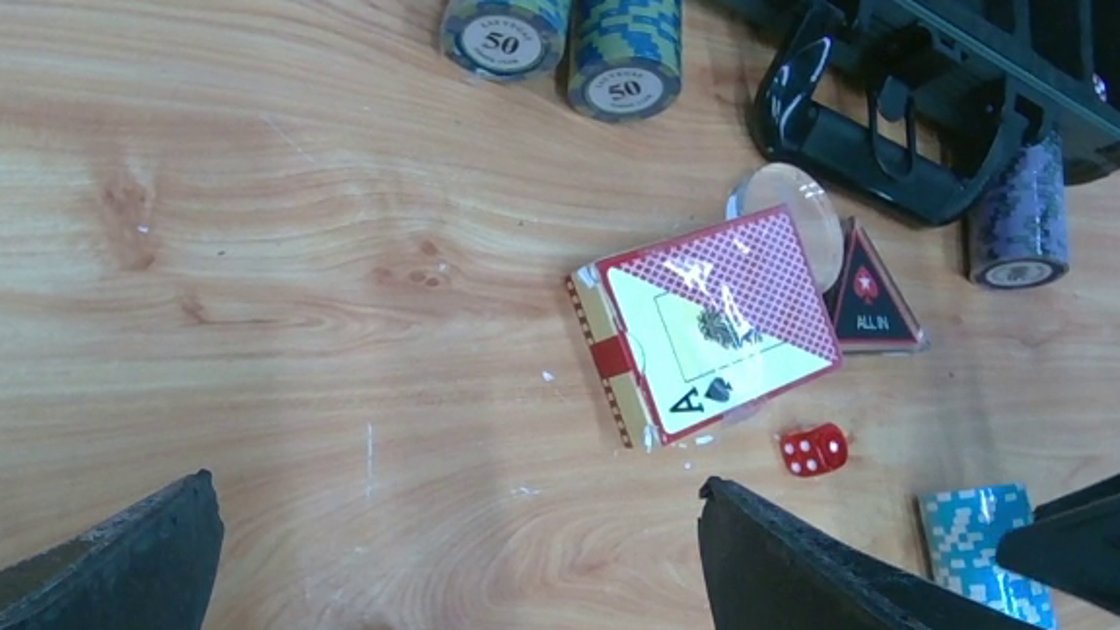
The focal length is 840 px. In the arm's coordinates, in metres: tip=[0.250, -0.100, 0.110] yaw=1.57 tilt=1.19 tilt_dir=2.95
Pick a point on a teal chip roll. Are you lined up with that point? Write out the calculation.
Teal chip roll: at (504, 22)
Going straight down, the gripper lands at: (303, 536)
Gap right in the picture ≈ 0.046 m
Gap up in the picture ≈ 0.162 m
Picture right, in the arm's axes = (cos(yaw), sin(yaw)) = (cos(1.57), sin(1.57)) = (0.001, 1.000)
Picture up, in the arm's axes = (-sin(yaw), cos(yaw)) = (-1.000, 0.001)
Move = gap right × picture right + gap up × picture up = 0.046 × (0.001, 1.000) + 0.162 × (-1.000, 0.001) = (-0.162, 0.046) m
New position = tip + move = (0.250, -0.100) + (-0.162, 0.046) = (0.088, -0.054) m
Distance to move = √((-0.162)² + 0.046²) = 0.168 m
Lined up (within 0.02 m)? 0.168 ≥ 0.02, so no
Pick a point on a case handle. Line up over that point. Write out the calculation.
Case handle: at (809, 135)
Going straight down, the gripper lands at: (303, 536)
Gap right in the picture ≈ 0.194 m
Gap up in the picture ≈ 0.169 m
Picture right, in the arm's axes = (cos(yaw), sin(yaw)) = (cos(1.57), sin(1.57)) = (0.001, 1.000)
Picture up, in the arm's axes = (-sin(yaw), cos(yaw)) = (-1.000, 0.001)
Move = gap right × picture right + gap up × picture up = 0.194 × (0.001, 1.000) + 0.169 × (-1.000, 0.001) = (-0.169, 0.194) m
New position = tip + move = (0.250, -0.100) + (-0.169, 0.194) = (0.081, 0.094) m
Distance to move = √((-0.169)² + 0.194²) = 0.257 m
Lined up already (within 0.02 m)? 0.257 ≥ 0.02, so no
